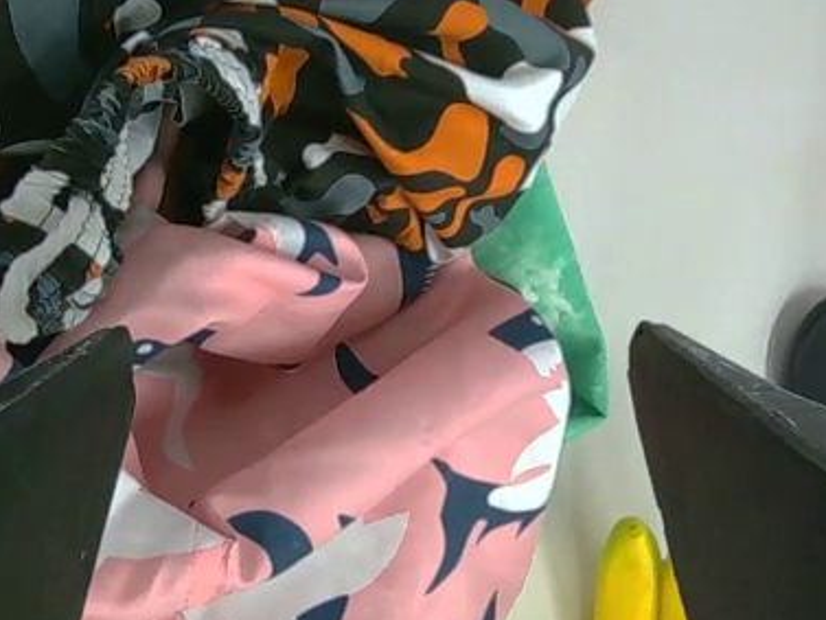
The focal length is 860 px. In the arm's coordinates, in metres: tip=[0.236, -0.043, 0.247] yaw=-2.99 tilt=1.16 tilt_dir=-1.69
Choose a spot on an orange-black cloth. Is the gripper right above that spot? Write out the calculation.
Orange-black cloth: at (294, 47)
Spot straight below the gripper: (85, 397)
Error right in the picture ≈ 0.013 m
Error up in the picture ≈ 0.088 m
Picture right, in the arm's axes = (cos(yaw), sin(yaw)) = (cos(-2.99), sin(-2.99)) = (-0.989, -0.151)
Picture up, in the arm's axes = (-sin(yaw), cos(yaw)) = (0.151, -0.989)
Move = error right × picture right + error up × picture up = 0.013 × (-0.989, -0.151) + 0.088 × (0.151, -0.989) = (0.000, -0.089) m
Target = tip + move = (0.236, -0.043) + (0.000, -0.089) = (0.236, -0.132) m
Length of the move = √(0.000² + (-0.089)²) = 0.089 m
Lined up (within 0.02 m)? 0.089 ≥ 0.02, so no
